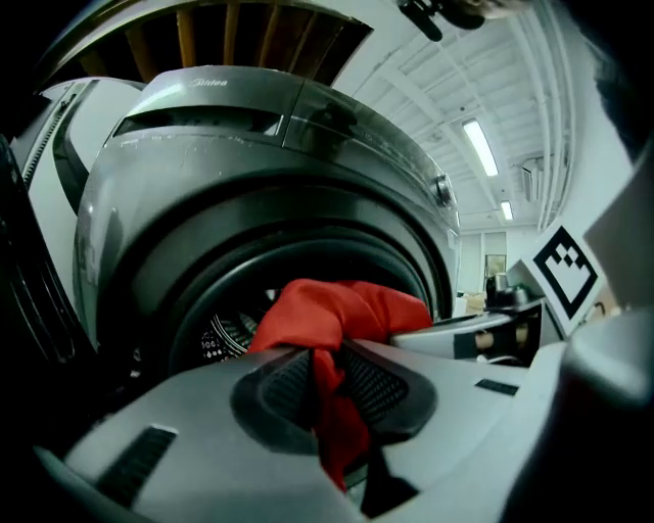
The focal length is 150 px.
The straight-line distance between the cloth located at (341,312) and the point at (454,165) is 129 inches.
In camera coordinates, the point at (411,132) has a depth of 62 inches.
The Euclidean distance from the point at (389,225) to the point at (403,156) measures 4 inches.
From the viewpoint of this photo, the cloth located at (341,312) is 4 inches away.
